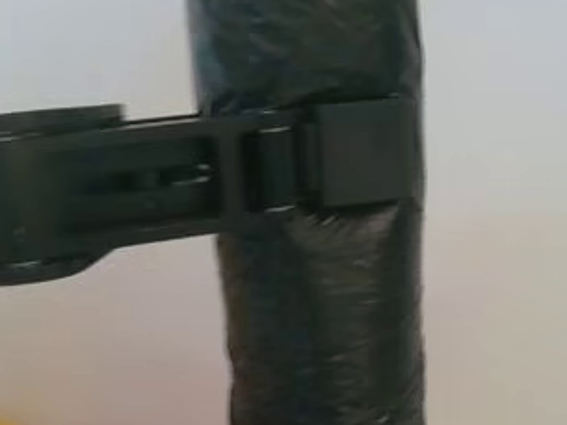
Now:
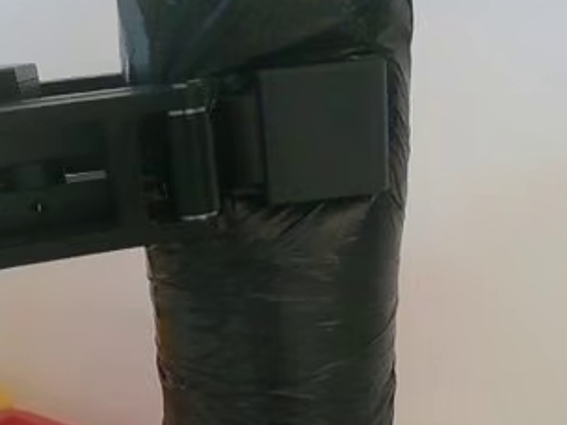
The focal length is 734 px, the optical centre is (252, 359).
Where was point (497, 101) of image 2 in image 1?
[472, 152]
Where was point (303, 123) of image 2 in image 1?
[355, 142]
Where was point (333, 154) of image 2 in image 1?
[377, 166]
